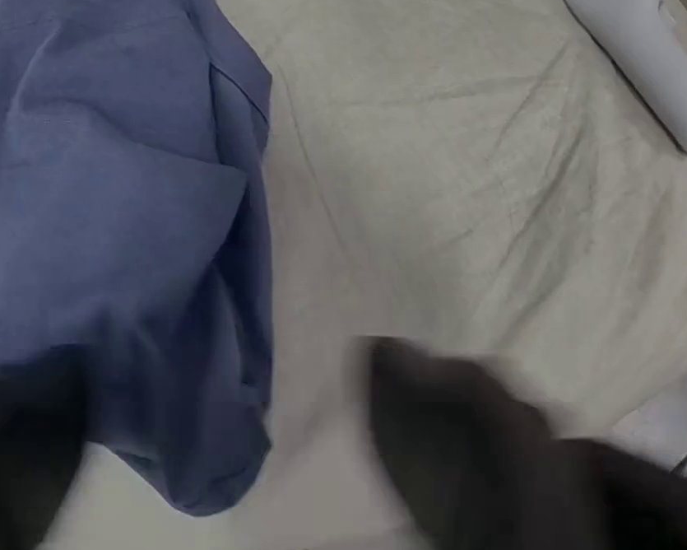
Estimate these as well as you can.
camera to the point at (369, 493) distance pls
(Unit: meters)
Around 0.139 metres.
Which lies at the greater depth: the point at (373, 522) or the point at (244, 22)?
The point at (244, 22).
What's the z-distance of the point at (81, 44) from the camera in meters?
Around 0.175 metres.
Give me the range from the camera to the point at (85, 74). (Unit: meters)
Around 0.172 metres.
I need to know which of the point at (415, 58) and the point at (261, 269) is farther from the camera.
The point at (415, 58).
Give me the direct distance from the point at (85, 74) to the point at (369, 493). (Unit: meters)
Around 0.201 metres.
